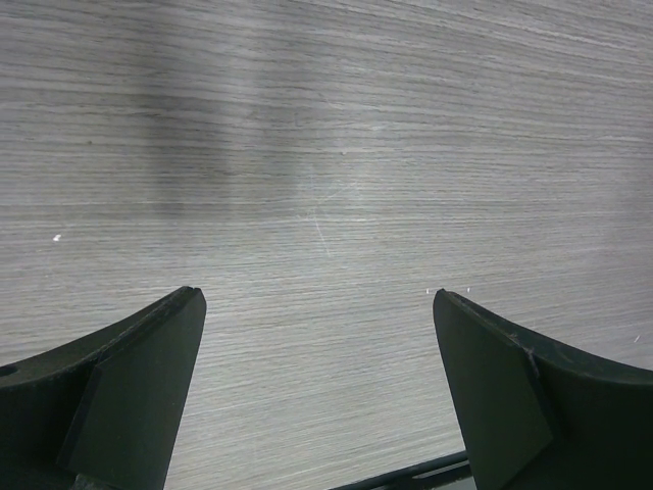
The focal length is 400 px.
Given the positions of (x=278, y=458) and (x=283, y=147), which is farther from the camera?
(x=278, y=458)

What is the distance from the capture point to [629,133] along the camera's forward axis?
26.8 centimetres

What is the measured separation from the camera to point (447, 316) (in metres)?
0.13

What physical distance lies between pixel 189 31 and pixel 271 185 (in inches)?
2.81

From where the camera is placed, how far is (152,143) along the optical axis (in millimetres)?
165

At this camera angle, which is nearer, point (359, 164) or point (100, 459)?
point (100, 459)

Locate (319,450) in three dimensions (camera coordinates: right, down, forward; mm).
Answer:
(-5, 146, 286)

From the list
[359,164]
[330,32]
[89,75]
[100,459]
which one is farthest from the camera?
[359,164]

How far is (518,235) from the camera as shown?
0.27m

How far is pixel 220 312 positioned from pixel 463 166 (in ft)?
0.52

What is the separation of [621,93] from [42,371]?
0.32 meters

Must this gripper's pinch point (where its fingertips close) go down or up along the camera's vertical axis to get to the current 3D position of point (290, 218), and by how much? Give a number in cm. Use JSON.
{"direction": "up", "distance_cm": 3.2}

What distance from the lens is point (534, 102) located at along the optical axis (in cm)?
22.8

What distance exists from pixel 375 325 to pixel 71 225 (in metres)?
0.17

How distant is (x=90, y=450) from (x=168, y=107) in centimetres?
13.0

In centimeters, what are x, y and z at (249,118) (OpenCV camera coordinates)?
(-3.4, -5.6, 17.5)

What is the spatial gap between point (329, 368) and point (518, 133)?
18.3 centimetres

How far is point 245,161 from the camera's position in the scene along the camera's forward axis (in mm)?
182

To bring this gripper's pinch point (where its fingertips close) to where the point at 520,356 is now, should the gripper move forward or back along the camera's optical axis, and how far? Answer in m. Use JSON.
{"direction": "back", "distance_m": 0.064}

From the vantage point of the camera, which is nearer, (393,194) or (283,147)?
(283,147)

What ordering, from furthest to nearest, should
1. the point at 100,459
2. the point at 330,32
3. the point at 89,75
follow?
the point at 330,32 → the point at 89,75 → the point at 100,459

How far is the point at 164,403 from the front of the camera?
11.2 centimetres

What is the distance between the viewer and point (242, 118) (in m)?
0.17

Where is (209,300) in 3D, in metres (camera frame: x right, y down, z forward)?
(-0.060, 0.027, 0.205)

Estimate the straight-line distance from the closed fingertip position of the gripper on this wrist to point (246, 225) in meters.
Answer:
0.07

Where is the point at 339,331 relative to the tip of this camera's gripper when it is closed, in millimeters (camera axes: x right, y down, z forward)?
(11, 33, 96)

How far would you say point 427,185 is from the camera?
0.22 m
